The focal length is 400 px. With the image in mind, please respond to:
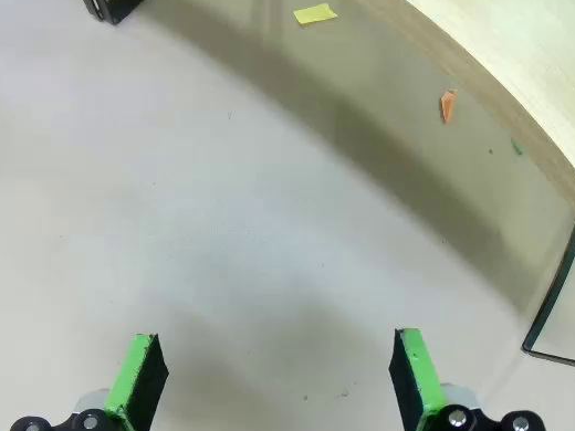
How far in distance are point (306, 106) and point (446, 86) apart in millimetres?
113

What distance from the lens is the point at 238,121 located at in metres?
0.250

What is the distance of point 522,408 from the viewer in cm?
25.9

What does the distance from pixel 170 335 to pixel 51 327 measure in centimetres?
8.0

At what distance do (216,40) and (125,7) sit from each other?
2.90 inches

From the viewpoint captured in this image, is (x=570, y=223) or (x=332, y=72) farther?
(x=570, y=223)

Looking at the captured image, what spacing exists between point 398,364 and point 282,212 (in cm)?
14.1

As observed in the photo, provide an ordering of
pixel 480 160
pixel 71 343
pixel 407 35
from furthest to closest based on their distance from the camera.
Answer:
pixel 480 160
pixel 71 343
pixel 407 35

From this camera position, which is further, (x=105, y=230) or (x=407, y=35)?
(x=105, y=230)

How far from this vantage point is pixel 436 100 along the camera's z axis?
275 millimetres

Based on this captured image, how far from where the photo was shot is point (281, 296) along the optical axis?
240 millimetres

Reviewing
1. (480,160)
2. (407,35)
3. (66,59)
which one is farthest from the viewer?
(480,160)

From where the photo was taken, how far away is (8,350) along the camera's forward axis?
207 mm

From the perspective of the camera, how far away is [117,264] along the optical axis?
227mm

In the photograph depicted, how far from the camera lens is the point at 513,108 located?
10.7 cm

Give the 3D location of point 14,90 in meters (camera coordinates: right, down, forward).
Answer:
(-0.192, -0.094, 0.228)

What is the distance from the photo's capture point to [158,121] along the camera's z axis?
242 mm

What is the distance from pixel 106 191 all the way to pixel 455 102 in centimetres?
25.4

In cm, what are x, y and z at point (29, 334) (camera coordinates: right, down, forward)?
(-16.6, 7.5, 21.1)

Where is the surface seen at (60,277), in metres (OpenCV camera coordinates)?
(-0.142, 0.038, 0.220)

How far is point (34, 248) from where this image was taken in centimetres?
21.9

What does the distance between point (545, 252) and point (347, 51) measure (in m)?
0.221

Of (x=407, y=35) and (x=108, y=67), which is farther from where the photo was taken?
(x=108, y=67)
